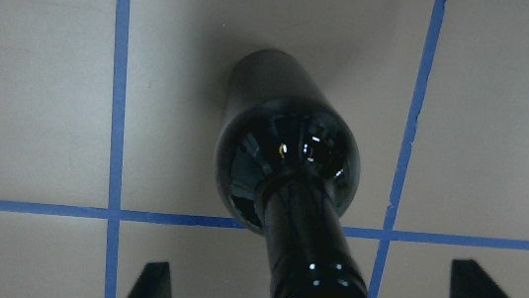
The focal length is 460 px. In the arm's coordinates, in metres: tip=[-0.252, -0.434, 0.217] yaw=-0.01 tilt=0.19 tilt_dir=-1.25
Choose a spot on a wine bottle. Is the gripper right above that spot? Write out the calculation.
Wine bottle: pixel (287, 156)
Spot straight below the gripper: (307, 270)
Offset right in the image ≈ -0.003 m
Offset up in the image ≈ 0.023 m
Image right, in the arm's axes = (cos(yaw), sin(yaw)) = (cos(-0.01), sin(-0.01)) = (1.000, -0.010)
Image up, in the arm's axes = (-sin(yaw), cos(yaw)) = (0.010, 1.000)
Move = offset right × image right + offset up × image up = -0.003 × (1.000, -0.010) + 0.023 × (0.010, 1.000) = (-0.003, 0.023) m
New position = tip + move = (-0.252, -0.434) + (-0.003, 0.023) = (-0.255, -0.411) m
Distance to move = √((-0.003)² + 0.023²) = 0.023 m
Lined up (within 0.02 m)? 0.023 ≥ 0.02, so no
